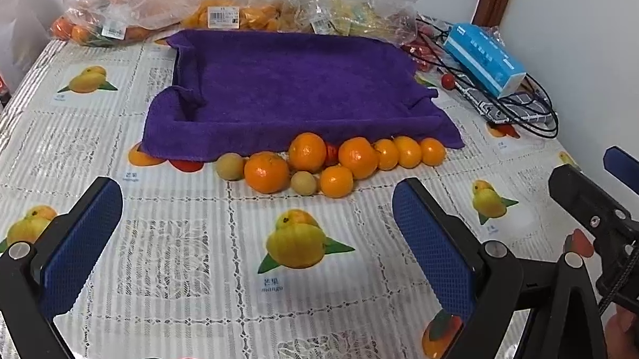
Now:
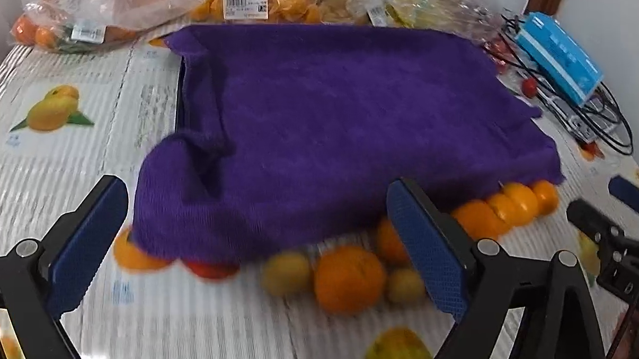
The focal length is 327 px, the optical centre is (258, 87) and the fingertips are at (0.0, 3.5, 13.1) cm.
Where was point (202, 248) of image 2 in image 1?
[182, 149]
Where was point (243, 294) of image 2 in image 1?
[204, 179]
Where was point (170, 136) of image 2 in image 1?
[169, 88]
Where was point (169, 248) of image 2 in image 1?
[163, 153]
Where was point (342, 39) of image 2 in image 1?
[289, 43]
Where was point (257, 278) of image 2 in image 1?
[213, 170]
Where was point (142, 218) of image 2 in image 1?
[148, 135]
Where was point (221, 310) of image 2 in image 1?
[190, 187]
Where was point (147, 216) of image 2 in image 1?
[151, 134]
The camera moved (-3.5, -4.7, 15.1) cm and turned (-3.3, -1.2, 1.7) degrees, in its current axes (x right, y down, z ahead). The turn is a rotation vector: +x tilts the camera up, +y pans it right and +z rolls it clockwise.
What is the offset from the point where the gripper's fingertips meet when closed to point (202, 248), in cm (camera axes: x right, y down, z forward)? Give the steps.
Same point in image 1: (182, 149)
Lens distortion: too large to triangulate
Depth by eye ≈ 17.1 cm
Right of the camera ≈ -3.2 cm
Down from the camera ≈ 9.3 cm
From the fingertips = (right, down, depth) − fingertips = (-3.2, 9.3, 17.1) − (0.0, 3.5, 13.1) = (-3.2, 5.8, 4.0) cm
Between the fingers? no
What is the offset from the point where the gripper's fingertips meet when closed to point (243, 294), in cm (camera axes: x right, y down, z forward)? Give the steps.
Same point in image 1: (204, 179)
Lens distortion: too large to triangulate
Depth by eye ≈ 16.3 cm
Right of the camera ≈ -0.9 cm
Down from the camera ≈ 12.1 cm
From the fingertips = (right, down, depth) − fingertips = (-0.9, 12.1, 16.3) − (0.0, 3.5, 13.1) = (-0.9, 8.6, 3.2) cm
Between the fingers? no
